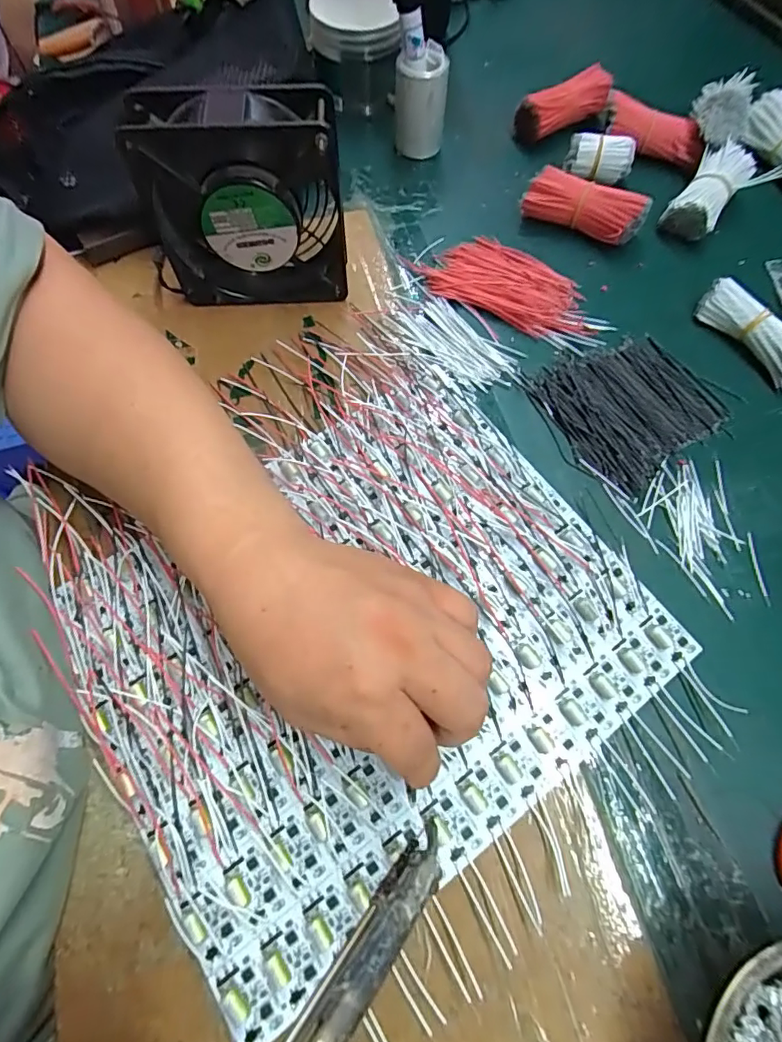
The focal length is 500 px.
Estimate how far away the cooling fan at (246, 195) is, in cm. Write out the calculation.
Endpoints: (119, 148), (338, 148)
Real size ≈ 14.6 cm
Apparent size = 338 - 119 = 219 px
Distance from the camera = focal length · real size / apparent size = 500 · 14.6 / 219 = 33.3 cm
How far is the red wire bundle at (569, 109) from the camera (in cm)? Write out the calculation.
Endpoints: (513, 128), (612, 81)
Real size ≈ 9.8 cm
Apparent size = √((612 - 513)² + (128 - 81)²) = 110 px
Distance from the camera = focal length · real size / apparent size = 500 · 9.8 / 110 = 44.5 cm
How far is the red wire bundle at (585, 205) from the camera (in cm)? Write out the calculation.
Endpoints: (527, 189), (641, 225)
Real size ≈ 9.7 cm
Apparent size = √((641 - 527)² + (225 - 189)²) = 120 px
Distance from the camera = focal length · real size / apparent size = 500 · 9.7 / 120 = 40.4 cm
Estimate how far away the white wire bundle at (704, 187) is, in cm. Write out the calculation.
Endpoints: (741, 145), (674, 237)
Real size ≈ 9.3 cm
Apparent size = √((741 - 674)² + (237 - 145)²) = 114 px
Distance from the camera = focal length · real size / apparent size = 500 · 9.3 / 114 = 40.8 cm
